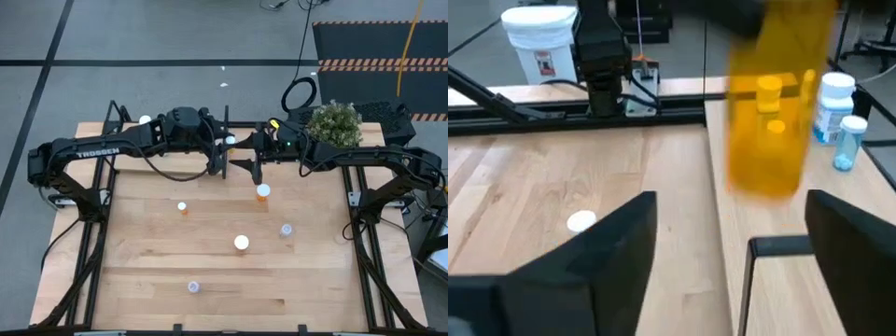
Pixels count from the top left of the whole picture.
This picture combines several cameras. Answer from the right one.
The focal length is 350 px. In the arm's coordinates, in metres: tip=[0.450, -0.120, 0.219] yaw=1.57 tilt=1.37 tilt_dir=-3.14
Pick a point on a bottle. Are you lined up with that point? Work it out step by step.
Bottle: pixel (775, 99)
Spot straight below the gripper: (730, 203)
Gap right in the image ≈ 0.009 m
Gap up in the image ≈ -0.006 m, ignoring height (the point only appears above the landing spot because of the viewpoint)
Image right, in the arm's axes = (cos(yaw), sin(yaw)) = (cos(1.57), sin(1.57)) = (0.001, 1.000)
Image up, in the arm's axes = (-sin(yaw), cos(yaw)) = (-1.000, 0.001)
Move = gap right · image right + gap up · image up = 0.009 · (0.001, 1.000) + (-0.006) · (-1.000, 0.001) = (0.006, 0.009) m
New position = tip + move = (0.450, -0.120) + (0.006, 0.009) = (0.456, -0.111) m
Distance to move = √(0.006² + 0.009²) = 0.011 m
Lined up (within 0.02 m)? 0.011 < 0.02, so yes
